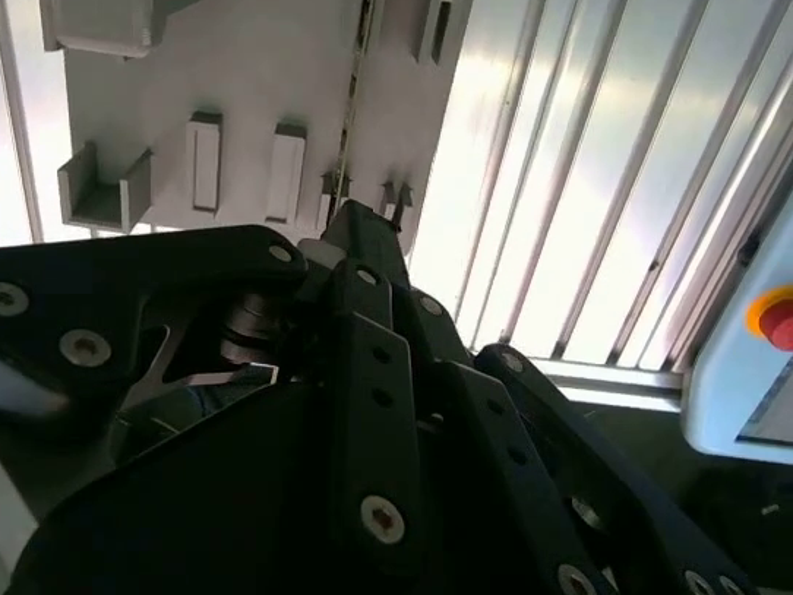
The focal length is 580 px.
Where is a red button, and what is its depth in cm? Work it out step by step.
Position in the image: (776, 322)
Edge pixels: (776, 303), (776, 347)
Span in pixels = 347 - 303 = 44 px
Physical span ~ 2.5 cm
Distance = focal length * physical span / span in pixels = 580 * 2.5 / 44 = 33.0 cm
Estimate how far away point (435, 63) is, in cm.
30.1
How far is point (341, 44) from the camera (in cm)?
29.7
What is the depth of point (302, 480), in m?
0.074
